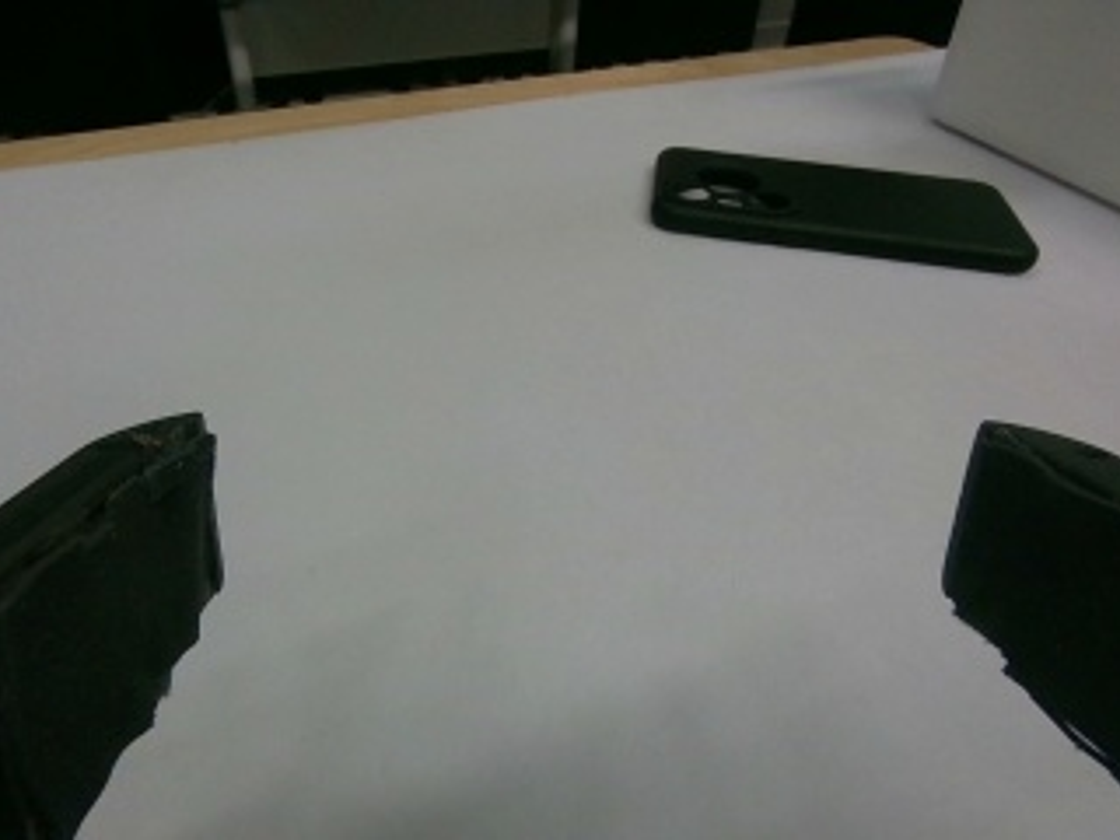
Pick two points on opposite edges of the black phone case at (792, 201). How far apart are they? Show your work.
Real span ≈ 16.1 cm
Endpoints: (657, 185), (1025, 231)
Span in pixels = √((1025 - 657)² + (231 - 185)²) = 371 px
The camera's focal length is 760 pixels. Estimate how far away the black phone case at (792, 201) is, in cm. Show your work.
Distance = focal length · real span / span in pixels = 760 · 16.1 / 371 = 33.0 cm
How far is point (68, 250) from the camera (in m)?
0.306
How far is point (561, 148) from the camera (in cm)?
40.2
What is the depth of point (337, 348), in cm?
26.3
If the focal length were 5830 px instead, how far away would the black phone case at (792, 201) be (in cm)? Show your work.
Distance = focal length · real span / span in pixels = 5830 · 16.1 / 371 = 253.0 cm
